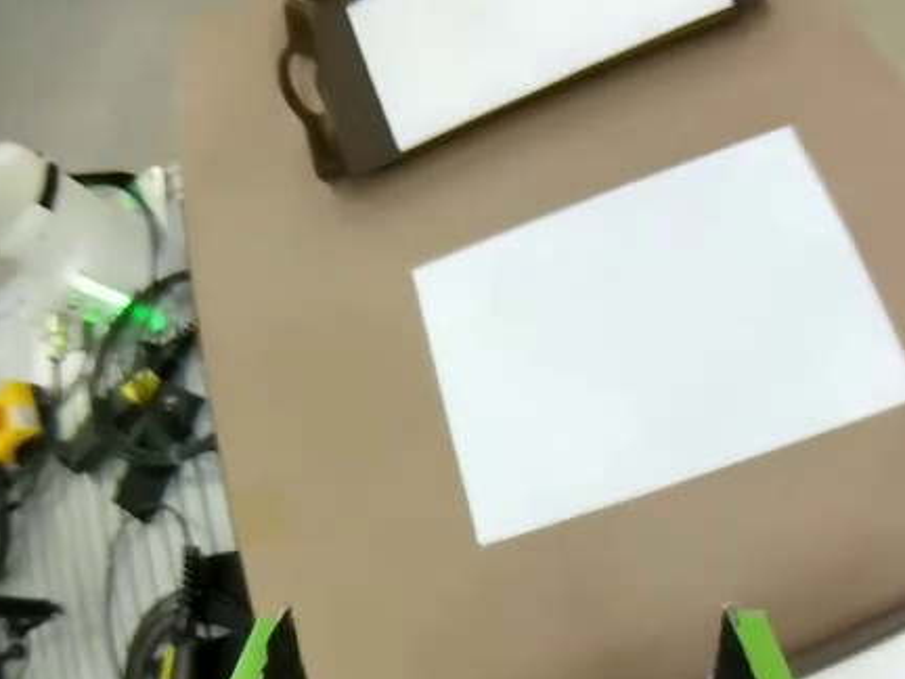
**Question:** Along whichever side is longest, how long is the paper sheet at (x=681, y=325)?
**Answer:** approximately 297 mm

**Question:** Work out how far the paper sheet at (x=681, y=325) is from the camera's viewpoint.
**Answer:** approximately 480 mm

